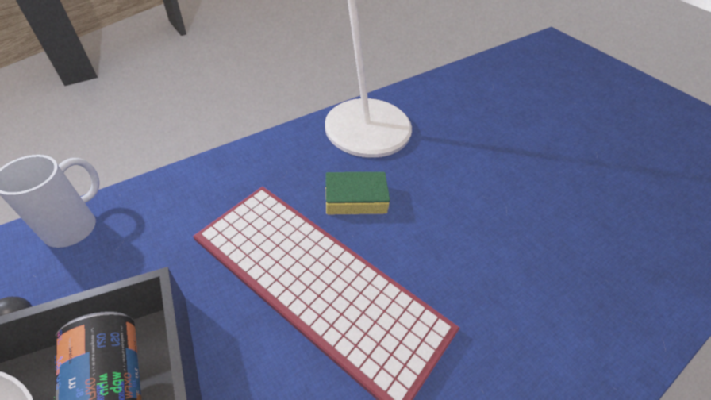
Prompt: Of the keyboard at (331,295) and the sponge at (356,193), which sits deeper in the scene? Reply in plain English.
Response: The sponge is the more distant one.

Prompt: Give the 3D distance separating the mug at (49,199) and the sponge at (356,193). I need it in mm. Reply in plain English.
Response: It's about 397 millimetres.

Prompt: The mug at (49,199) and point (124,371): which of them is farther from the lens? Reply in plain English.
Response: The mug at (49,199), by depth.

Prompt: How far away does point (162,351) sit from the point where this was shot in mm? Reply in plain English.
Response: 456 millimetres, roughly.

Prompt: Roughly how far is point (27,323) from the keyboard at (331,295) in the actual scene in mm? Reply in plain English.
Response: Close to 325 millimetres.

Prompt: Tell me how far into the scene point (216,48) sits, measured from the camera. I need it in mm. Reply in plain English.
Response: 2441 millimetres.

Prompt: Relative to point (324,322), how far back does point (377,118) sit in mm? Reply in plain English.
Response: By about 270 millimetres.

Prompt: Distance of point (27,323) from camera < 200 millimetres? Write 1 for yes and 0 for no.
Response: 0

